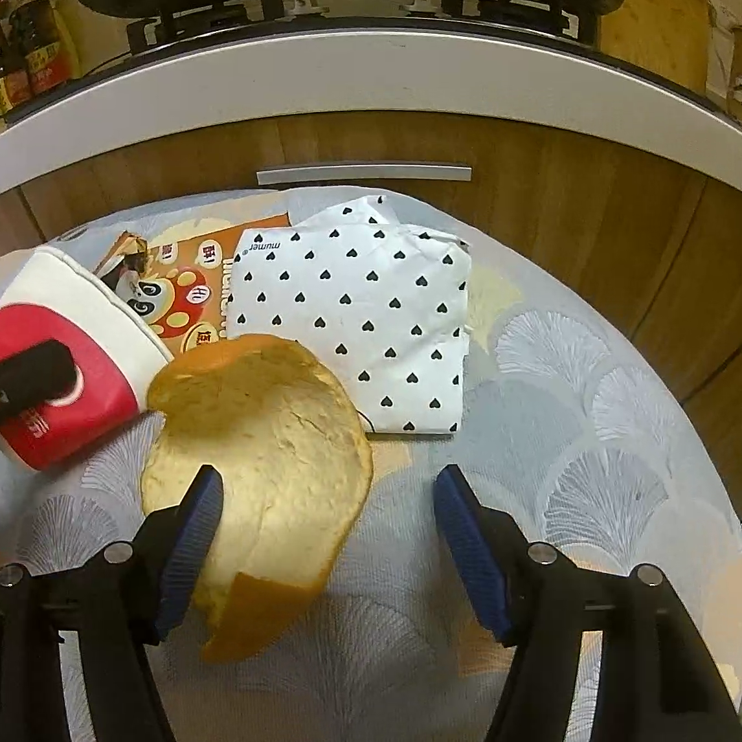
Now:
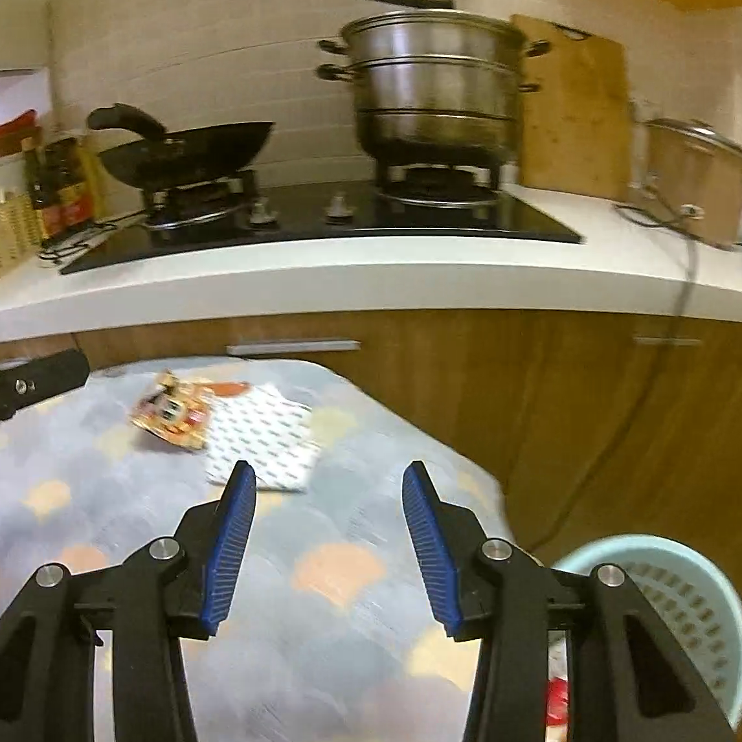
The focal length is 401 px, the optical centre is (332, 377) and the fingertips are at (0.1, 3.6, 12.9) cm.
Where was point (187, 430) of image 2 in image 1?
[182, 324]
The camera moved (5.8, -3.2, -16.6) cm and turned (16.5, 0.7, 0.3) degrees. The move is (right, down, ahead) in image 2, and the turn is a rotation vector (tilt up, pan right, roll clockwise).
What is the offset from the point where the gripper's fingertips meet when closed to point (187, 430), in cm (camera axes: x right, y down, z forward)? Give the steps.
In image 1: (182, 324)
Lens distortion: too large to triangulate
Estimated depth ≈ 33.2 cm
Right of the camera ≈ -12.7 cm
Down from the camera ≈ 4.6 cm
From the fingertips = (right, down, depth) − fingertips = (-12.7, 4.6, 33.2) − (0.1, 3.6, 12.9) = (-12.8, 1.0, 20.3) cm
Would closing now pinch that exact spot? no
